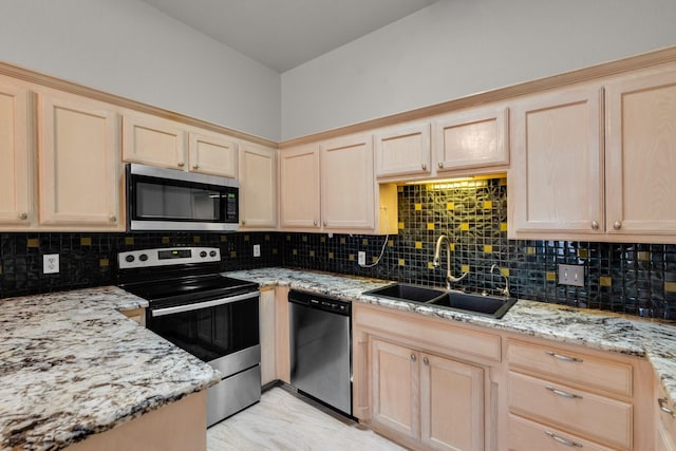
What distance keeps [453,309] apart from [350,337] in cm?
75

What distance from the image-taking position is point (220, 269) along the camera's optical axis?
2904 mm

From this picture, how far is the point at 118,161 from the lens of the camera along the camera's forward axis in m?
2.05

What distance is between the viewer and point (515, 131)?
1.77 metres

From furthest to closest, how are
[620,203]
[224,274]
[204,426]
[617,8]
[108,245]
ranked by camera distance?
1. [224,274]
2. [108,245]
3. [617,8]
4. [620,203]
5. [204,426]

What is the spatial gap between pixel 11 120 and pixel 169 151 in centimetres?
80

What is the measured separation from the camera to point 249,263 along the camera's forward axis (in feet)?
10.4

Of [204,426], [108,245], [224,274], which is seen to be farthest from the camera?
[224,274]

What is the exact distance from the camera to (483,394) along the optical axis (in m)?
1.65

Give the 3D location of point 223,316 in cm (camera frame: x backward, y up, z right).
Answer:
(-221, -63, -80)

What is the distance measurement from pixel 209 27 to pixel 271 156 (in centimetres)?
118

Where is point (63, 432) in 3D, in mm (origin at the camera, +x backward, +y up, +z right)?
(-689, -450, -596)

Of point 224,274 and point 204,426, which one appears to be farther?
point 224,274

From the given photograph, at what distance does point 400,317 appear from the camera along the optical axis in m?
1.93

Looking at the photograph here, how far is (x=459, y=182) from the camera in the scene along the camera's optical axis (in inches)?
89.7

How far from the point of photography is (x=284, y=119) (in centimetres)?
352

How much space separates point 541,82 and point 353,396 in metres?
2.20

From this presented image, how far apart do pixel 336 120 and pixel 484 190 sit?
1.57 m

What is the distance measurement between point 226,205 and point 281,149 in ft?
2.79

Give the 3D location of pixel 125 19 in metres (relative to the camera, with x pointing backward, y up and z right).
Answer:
(-2.32, 1.50, -1.55)

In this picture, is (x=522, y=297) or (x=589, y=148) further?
(x=522, y=297)

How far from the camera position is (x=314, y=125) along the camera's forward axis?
3262mm
